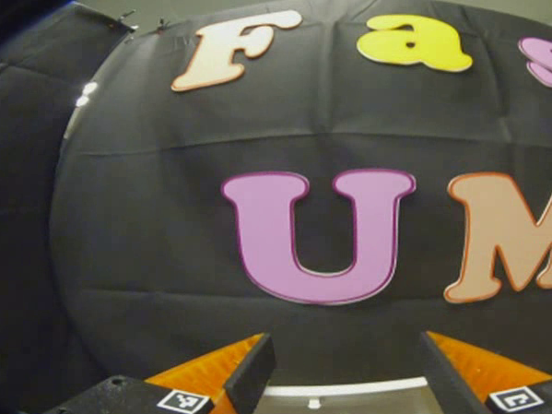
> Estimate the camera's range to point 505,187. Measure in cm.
~37.0 centimeters
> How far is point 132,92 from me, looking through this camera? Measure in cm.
~61.1 centimeters
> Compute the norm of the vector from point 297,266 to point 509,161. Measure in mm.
~431 millimeters
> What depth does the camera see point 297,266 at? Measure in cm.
~49.9 centimeters
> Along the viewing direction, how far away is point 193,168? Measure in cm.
~55.7 centimeters
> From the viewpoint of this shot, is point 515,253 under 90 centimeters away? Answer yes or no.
Yes
